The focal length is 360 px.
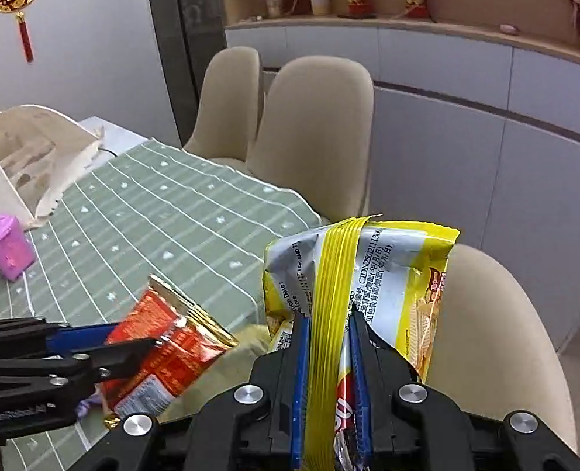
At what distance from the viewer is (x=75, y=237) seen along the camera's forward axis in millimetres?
562

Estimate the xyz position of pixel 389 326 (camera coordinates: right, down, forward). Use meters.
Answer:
(0.030, 0.028, 0.106)

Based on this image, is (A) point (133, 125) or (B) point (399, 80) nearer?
(B) point (399, 80)

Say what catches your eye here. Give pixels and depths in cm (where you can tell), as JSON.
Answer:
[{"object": "crinkled yellow-and-silver foil snack wrapper", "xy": [360, 286], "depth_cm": 11.3}, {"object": "red-and-gold foil snack packet", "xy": [162, 357], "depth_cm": 17.2}, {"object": "small purple plastic bin", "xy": [6, 248]}, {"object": "green grid-patterned tablecloth", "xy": [162, 227], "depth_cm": 54.5}]

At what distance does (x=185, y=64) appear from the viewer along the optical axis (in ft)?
6.099

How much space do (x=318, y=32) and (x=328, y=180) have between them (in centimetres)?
59.0

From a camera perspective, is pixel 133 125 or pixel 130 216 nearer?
pixel 130 216

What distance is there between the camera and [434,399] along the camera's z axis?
0.072 m

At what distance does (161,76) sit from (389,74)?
5.684 ft

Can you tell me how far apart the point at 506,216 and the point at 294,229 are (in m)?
0.758

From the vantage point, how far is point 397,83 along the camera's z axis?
99.7 cm

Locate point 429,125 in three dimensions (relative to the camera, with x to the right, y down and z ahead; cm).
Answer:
(40.8, -32.8, 98.3)

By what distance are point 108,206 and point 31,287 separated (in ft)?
0.724

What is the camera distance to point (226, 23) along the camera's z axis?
4.689 feet

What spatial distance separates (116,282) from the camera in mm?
457

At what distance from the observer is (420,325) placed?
109mm

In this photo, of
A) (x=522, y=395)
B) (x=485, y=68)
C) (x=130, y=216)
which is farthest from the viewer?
(x=485, y=68)

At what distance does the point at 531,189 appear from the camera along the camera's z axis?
821mm
